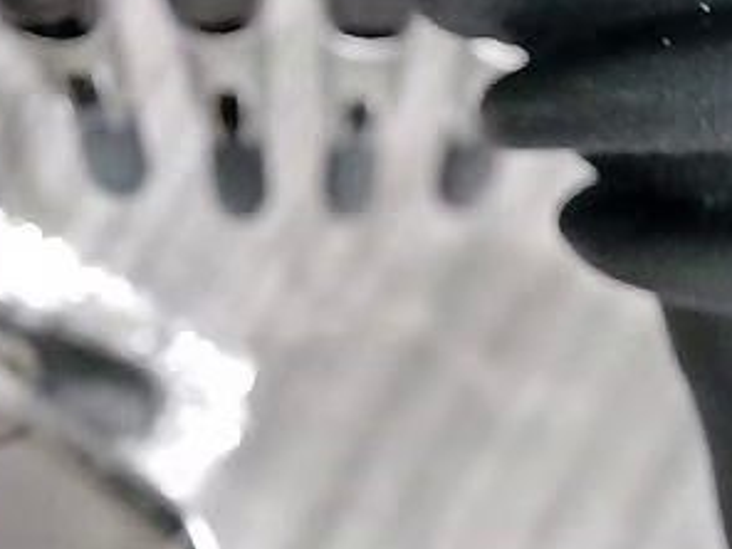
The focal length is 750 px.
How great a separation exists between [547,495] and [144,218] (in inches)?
16.77

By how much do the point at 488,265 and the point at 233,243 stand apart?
0.219 meters

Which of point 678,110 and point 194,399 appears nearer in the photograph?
point 678,110

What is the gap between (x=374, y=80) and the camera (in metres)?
0.131

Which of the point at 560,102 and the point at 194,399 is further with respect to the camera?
the point at 194,399

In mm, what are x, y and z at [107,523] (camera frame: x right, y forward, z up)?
(-38, 104, -37)

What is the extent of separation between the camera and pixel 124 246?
0.576 m

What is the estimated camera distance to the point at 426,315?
649mm

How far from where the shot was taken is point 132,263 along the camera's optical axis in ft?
1.896

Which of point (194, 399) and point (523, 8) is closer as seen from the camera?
point (523, 8)

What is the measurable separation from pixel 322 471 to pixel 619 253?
0.577m

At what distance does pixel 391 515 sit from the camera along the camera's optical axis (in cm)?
63.6

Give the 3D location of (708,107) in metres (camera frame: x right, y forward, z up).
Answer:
(0.022, 0.053, 0.010)

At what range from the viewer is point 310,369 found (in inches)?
24.45

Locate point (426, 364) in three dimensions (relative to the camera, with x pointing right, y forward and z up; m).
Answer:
(0.050, 0.649, -0.078)

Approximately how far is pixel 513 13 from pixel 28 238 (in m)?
0.562

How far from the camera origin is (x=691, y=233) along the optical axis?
0.205 feet

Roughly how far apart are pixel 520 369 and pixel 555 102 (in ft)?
2.069

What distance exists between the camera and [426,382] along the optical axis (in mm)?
649

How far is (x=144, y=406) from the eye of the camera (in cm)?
58.0
